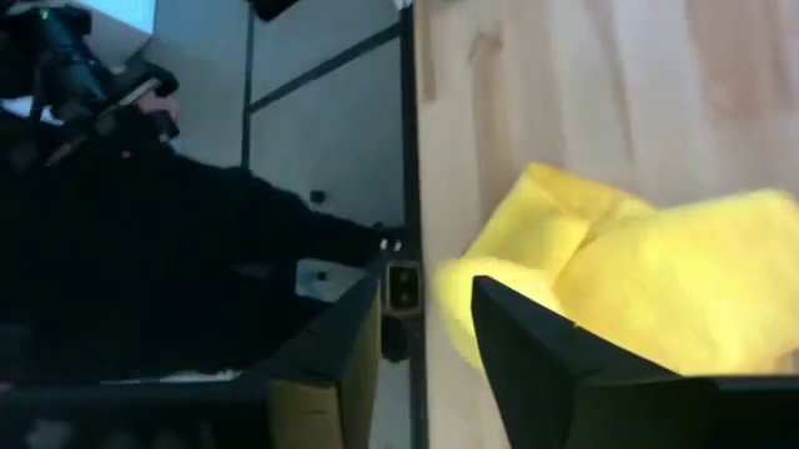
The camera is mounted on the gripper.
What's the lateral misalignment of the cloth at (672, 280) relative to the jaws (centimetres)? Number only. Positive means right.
15.9

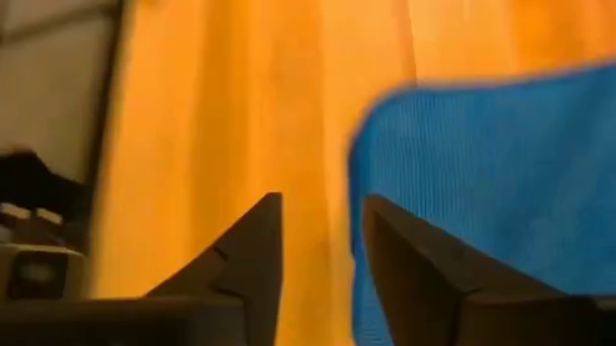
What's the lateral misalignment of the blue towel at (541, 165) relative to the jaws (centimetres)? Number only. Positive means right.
8.9

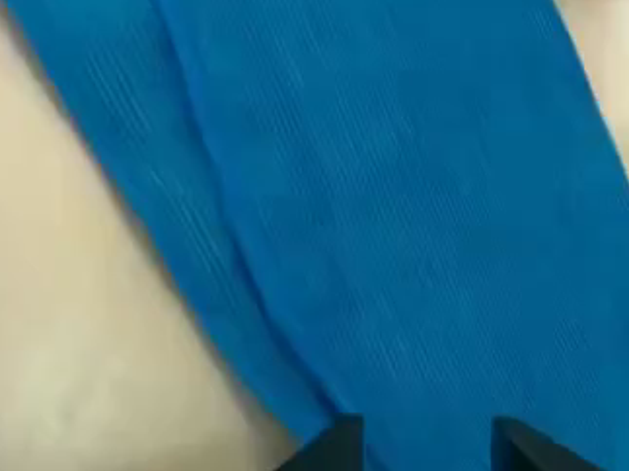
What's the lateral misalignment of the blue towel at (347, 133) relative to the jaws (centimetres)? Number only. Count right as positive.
-1.6

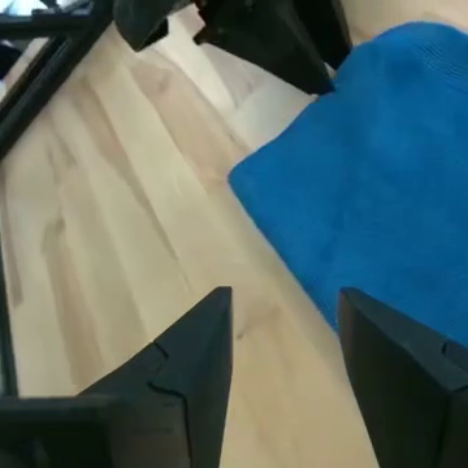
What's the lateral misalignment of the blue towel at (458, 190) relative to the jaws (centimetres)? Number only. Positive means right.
8.6

